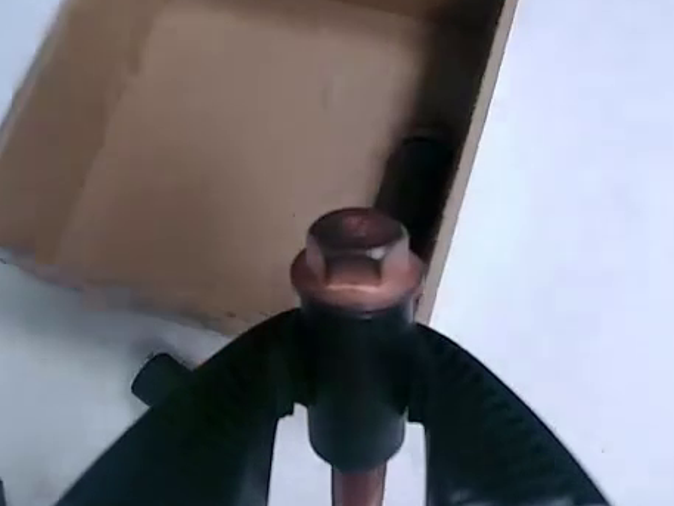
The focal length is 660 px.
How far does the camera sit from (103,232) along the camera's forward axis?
0.27m

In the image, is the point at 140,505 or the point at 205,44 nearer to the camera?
the point at 140,505

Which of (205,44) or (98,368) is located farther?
(205,44)

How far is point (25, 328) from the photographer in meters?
0.26

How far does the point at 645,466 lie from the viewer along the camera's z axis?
8.75 inches

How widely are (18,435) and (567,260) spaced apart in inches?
8.22

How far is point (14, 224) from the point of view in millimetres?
239

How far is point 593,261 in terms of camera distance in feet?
0.81

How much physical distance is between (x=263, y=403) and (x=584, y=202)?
7.35 inches

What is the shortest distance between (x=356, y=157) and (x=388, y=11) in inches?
2.76

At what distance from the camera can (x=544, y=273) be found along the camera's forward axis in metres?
0.25

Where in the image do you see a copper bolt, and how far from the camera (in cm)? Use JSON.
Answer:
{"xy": [356, 255], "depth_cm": 10.9}

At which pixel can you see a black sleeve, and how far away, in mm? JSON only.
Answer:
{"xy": [356, 394], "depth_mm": 125}

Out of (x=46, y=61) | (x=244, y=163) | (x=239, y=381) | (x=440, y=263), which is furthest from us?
(x=244, y=163)

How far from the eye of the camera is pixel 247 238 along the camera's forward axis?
0.26 metres

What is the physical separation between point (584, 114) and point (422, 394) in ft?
0.62

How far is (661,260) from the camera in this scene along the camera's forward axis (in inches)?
9.62

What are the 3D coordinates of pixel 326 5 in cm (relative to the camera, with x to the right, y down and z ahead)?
(-0.4, -10.9, 29.2)

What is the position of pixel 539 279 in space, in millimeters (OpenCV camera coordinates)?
(76, 10, 246)
